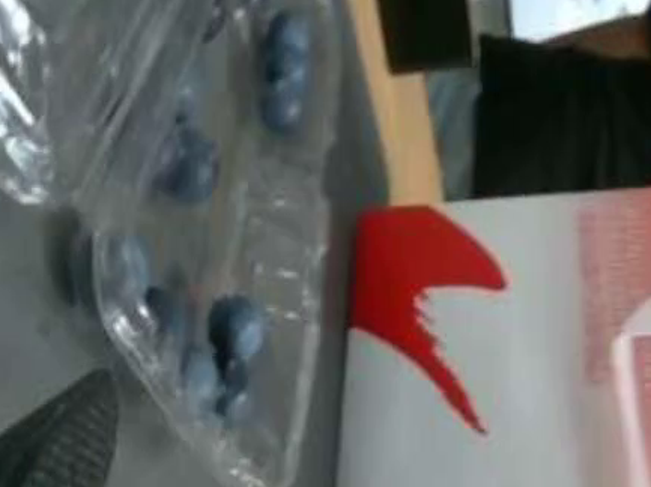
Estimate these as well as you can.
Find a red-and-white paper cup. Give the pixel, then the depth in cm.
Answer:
This image doesn't seem to have a red-and-white paper cup in it.
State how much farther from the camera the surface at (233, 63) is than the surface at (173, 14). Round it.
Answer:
4 cm
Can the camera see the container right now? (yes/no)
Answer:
yes
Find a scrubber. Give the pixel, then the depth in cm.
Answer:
I don't see any scrubber in this image.
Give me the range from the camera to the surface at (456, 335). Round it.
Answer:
41 cm
